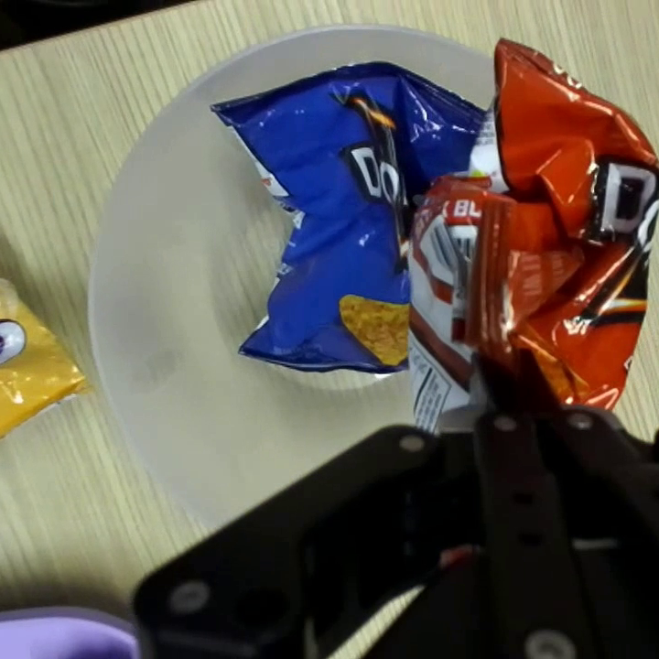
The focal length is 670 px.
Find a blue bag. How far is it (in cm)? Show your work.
Pixel: (359, 131)
Endpoints: (342, 67), (377, 371)
Size in pixels = sqrt((377 - 342)^2 + (371 - 67)^2) = 306 px
Physical size: about 11.9 cm
Depth = focal length * physical size / size in pixels = 670 * 11.9 / 306 = 26.1 cm
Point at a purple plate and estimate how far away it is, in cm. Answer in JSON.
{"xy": [61, 632], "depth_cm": 31.2}
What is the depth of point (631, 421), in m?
0.382
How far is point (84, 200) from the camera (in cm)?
29.8
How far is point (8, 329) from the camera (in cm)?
26.8
